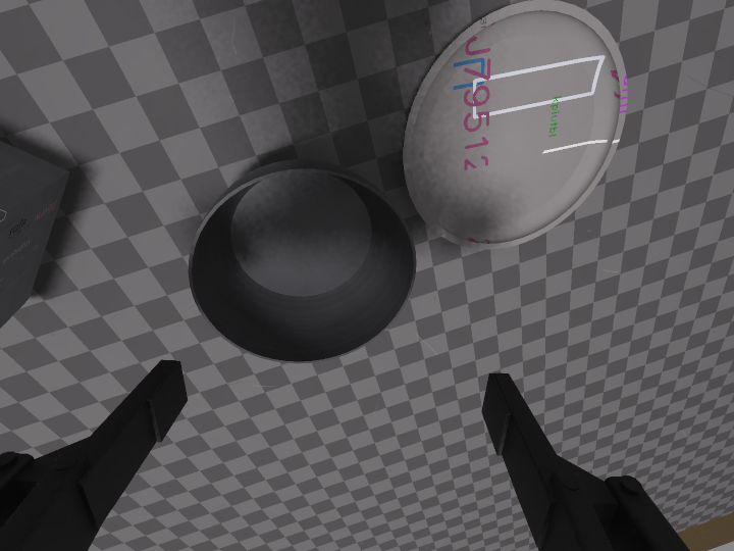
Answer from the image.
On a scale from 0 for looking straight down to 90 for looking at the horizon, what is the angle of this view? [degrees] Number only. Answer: 33
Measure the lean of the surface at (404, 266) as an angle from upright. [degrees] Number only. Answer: 5
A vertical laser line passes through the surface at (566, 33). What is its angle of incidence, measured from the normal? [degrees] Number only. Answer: 23
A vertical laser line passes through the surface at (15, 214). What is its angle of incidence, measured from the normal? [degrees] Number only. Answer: 90
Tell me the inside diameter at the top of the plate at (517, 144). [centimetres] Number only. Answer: 12.2
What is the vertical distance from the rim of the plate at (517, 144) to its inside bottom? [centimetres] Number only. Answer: 0.7
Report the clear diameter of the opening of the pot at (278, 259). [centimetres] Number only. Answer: 10.4
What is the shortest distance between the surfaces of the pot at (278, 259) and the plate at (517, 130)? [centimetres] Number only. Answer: 1.9
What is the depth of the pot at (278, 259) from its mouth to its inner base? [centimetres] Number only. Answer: 4.6
